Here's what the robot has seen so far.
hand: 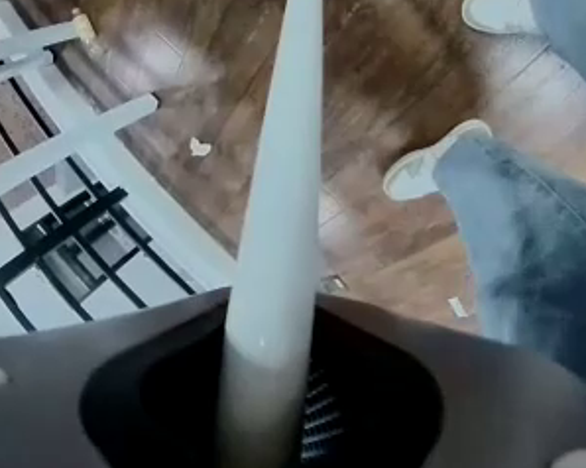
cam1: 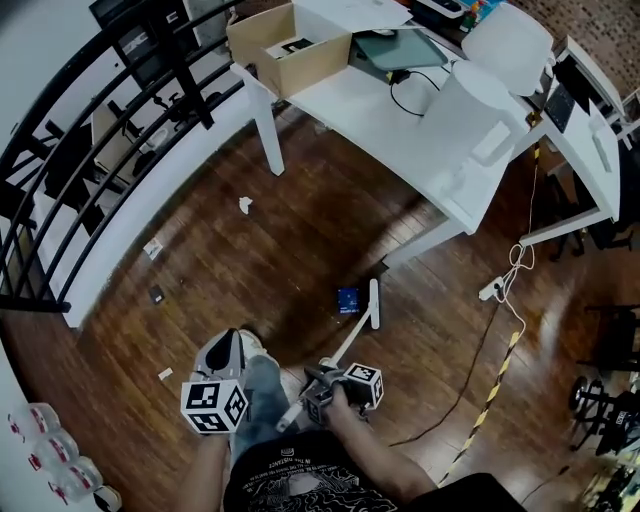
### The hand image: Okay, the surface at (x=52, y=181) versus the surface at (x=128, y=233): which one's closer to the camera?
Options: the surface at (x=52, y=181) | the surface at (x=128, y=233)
the surface at (x=128, y=233)

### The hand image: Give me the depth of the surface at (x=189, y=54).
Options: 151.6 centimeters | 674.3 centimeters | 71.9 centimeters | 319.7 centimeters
71.9 centimeters

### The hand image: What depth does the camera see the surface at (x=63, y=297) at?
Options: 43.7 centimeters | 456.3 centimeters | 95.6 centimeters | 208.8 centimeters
95.6 centimeters

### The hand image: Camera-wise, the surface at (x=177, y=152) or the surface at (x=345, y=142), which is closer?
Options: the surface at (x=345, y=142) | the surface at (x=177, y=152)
the surface at (x=345, y=142)

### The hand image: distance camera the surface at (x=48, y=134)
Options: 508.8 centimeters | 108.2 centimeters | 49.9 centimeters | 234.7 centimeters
108.2 centimeters

